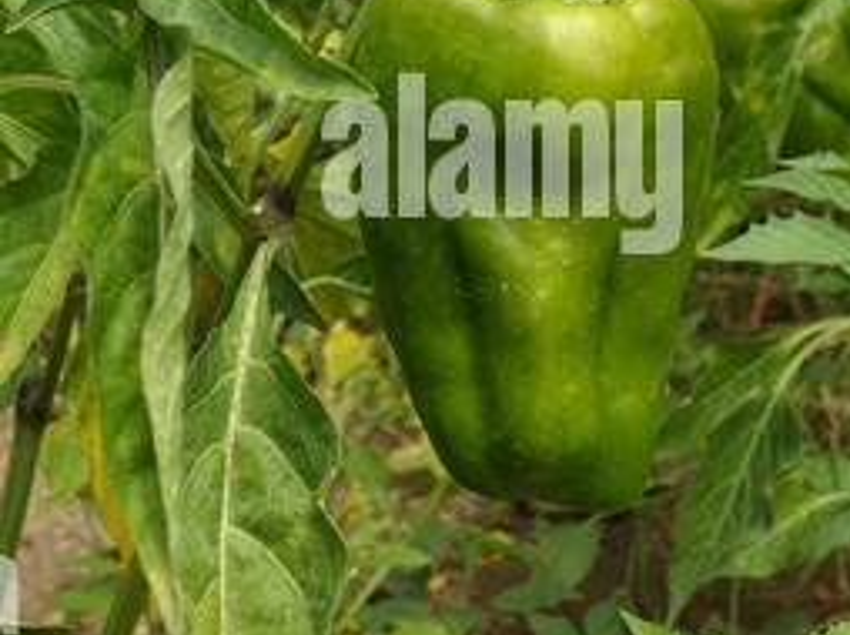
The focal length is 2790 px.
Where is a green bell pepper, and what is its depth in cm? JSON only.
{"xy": [537, 279], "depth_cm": 57.5}
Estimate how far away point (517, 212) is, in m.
0.57
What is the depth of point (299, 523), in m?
0.55
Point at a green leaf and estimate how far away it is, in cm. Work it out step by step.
Position in the image: (122, 282)
Opposite edges: (88, 28), (168, 623)
Span in the image = sqrt((168 - 88)^2 + (623 - 28)^2) = 600 px
Real span: about 10.9 cm
Depth = focal length * real span / span in the image = 2790 * 10.9 / 600 = 50.7 cm
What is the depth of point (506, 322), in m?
0.58
